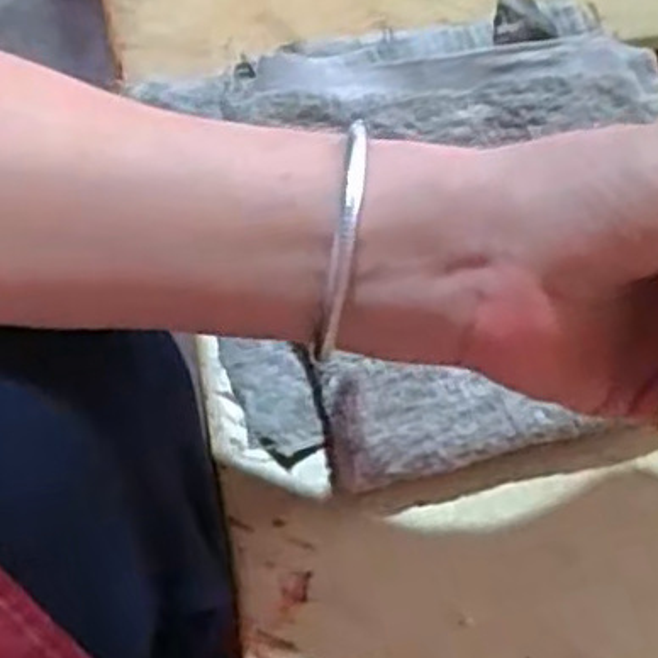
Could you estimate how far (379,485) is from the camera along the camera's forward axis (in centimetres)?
38.6

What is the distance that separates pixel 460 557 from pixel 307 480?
6.1 cm

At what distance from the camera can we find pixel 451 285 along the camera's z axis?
0.285m

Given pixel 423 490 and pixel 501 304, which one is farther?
pixel 423 490

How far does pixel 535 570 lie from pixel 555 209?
0.543 ft

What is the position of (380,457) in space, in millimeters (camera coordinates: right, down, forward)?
(18, 45, 383)

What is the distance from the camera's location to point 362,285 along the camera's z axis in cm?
28.7

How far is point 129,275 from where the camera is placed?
28.8cm

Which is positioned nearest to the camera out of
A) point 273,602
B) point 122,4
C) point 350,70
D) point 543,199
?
point 543,199

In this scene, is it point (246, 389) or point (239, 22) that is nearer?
point (246, 389)

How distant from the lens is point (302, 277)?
287 millimetres

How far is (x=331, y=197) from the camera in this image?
28.7 cm

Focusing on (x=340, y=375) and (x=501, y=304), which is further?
(x=340, y=375)

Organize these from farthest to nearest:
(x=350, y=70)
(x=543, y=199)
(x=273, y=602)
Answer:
(x=350, y=70) → (x=273, y=602) → (x=543, y=199)

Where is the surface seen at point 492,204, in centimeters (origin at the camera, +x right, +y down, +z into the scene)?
(4.3, -3.3, 28.2)

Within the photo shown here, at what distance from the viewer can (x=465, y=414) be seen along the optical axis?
390 millimetres

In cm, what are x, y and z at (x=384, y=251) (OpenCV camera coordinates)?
(1.5, -2.1, 28.6)

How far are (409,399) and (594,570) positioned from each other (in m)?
0.091

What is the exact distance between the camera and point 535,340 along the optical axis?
0.954 feet

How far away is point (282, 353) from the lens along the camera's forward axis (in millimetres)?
418

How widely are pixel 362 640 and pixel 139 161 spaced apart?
0.184 m

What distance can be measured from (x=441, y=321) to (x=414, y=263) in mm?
18

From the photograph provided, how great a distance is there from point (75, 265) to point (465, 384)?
6.47 inches
